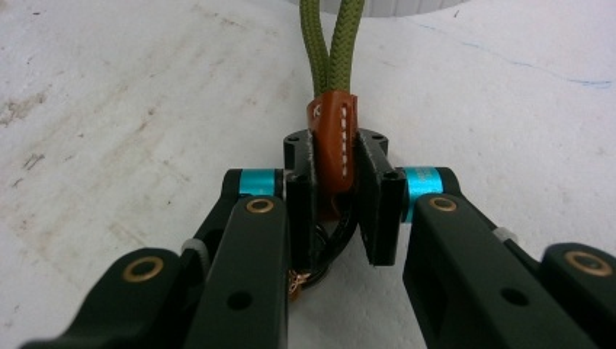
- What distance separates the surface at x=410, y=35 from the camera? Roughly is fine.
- About 13 centimetres.
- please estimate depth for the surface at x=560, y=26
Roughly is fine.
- About 13 centimetres from the camera.
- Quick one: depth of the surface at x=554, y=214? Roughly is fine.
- The surface at x=554, y=214 sits about 10 centimetres away.
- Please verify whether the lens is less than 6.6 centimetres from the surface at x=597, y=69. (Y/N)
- N
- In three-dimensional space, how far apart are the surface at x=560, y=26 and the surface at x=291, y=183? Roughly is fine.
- Roughly 13 centimetres.
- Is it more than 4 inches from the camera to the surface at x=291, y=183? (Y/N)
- N
